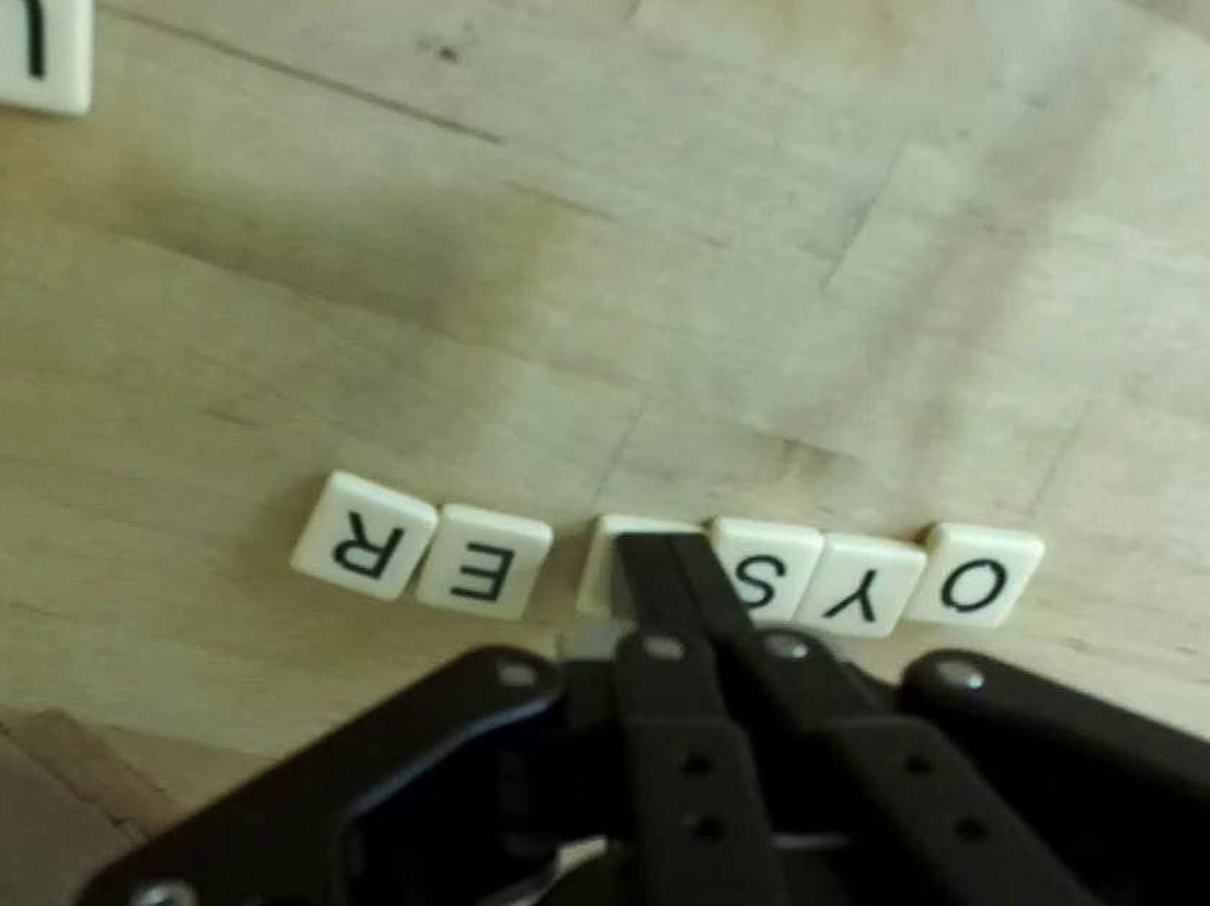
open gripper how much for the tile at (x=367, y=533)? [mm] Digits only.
19
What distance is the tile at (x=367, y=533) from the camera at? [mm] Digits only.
166
